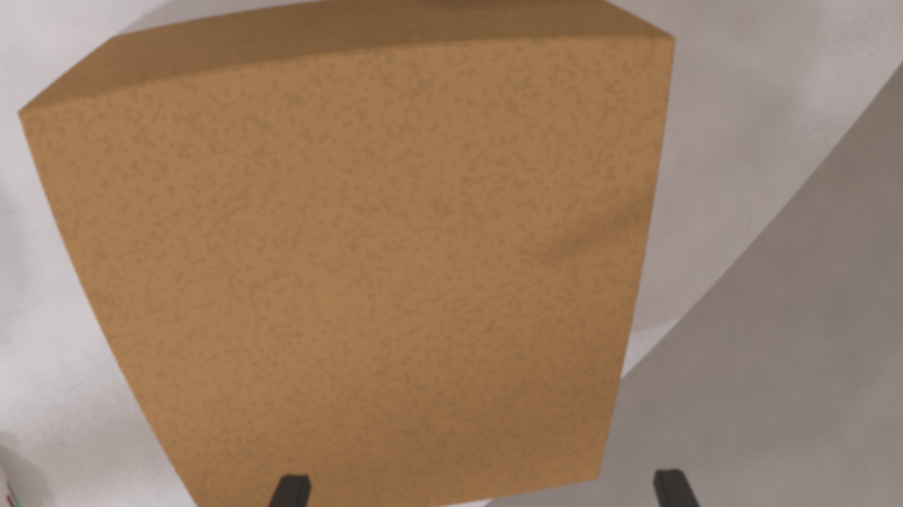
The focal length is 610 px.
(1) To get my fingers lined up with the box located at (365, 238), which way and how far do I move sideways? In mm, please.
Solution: Left: 29 millimeters.
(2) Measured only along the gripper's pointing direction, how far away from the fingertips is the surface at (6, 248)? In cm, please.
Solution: Roughly 9.0 centimeters.
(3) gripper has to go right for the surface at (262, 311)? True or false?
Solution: False.
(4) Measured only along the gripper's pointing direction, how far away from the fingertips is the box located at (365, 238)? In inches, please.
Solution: Roughly 1.8 inches.
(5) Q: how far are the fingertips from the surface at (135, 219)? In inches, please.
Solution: Roughly 4.0 inches.
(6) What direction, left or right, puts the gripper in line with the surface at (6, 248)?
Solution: Left.
